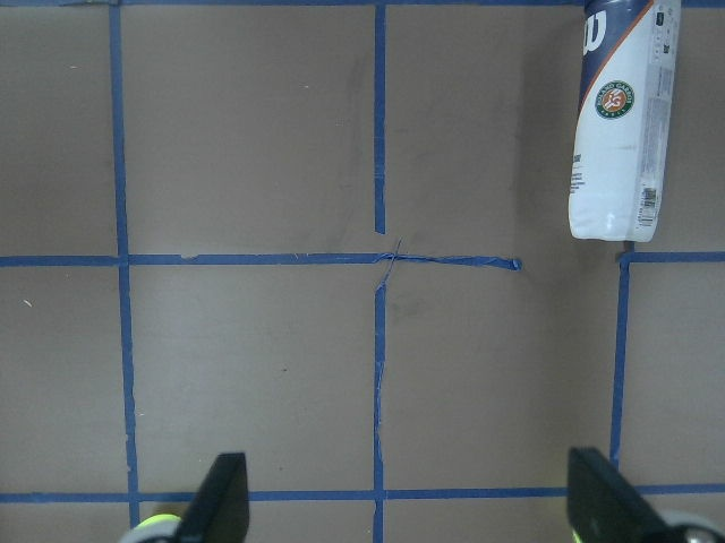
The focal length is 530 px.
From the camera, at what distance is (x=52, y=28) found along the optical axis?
475 millimetres

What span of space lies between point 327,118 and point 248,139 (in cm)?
7.6

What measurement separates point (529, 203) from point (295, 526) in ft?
1.289

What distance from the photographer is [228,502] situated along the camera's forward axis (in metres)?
0.127

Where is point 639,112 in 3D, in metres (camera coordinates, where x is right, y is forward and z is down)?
(0.224, 0.426, -0.131)

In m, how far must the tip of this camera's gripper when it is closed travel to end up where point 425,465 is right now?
0.388

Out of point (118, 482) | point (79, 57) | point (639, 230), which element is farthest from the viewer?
point (118, 482)

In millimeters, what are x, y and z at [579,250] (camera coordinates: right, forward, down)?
(207, 506, -22)

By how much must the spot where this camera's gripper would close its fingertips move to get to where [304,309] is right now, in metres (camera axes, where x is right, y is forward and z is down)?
(-0.070, 0.344, -0.023)

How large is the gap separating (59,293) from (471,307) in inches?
15.49

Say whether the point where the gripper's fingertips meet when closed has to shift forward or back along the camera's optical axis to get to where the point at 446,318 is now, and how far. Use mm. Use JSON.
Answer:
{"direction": "forward", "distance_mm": 348}

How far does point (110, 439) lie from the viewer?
1.679ft

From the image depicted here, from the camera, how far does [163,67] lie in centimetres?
48.1

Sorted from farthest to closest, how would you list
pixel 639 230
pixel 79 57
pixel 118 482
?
1. pixel 118 482
2. pixel 79 57
3. pixel 639 230

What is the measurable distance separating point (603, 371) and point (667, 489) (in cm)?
14.2

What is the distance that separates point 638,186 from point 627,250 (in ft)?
0.312

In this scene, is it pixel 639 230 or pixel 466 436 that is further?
pixel 466 436

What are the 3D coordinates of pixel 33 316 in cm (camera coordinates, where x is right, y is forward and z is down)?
(-31.5, 49.9, 4.1)

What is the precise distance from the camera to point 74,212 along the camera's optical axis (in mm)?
491

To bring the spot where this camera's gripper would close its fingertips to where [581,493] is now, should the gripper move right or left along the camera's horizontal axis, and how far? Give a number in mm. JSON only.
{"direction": "right", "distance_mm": 44}

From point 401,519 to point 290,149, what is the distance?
0.380 meters

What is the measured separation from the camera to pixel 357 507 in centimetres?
52.4

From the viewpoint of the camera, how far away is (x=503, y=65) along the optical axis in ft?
1.600

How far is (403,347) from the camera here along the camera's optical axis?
51.0 cm

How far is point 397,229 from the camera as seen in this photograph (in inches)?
19.66

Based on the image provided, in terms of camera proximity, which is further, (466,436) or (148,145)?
(466,436)
